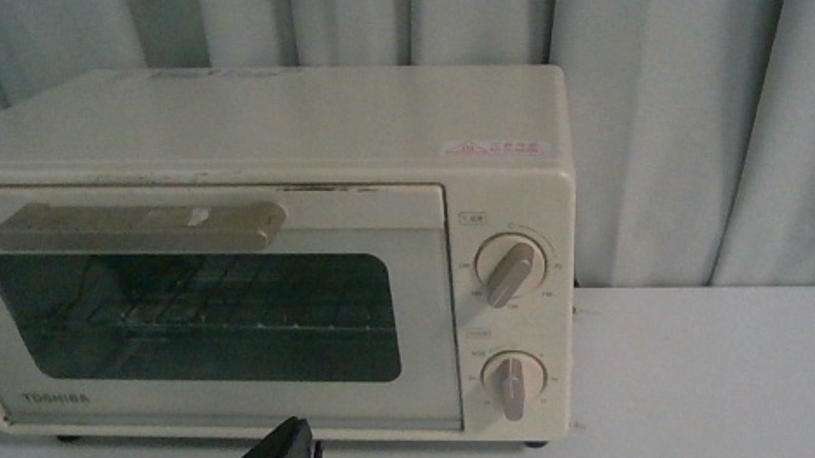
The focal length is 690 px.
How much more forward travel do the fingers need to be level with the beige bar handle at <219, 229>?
209 millimeters
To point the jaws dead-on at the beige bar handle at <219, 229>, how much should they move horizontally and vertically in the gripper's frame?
142 millimeters left, then 75 millimeters down
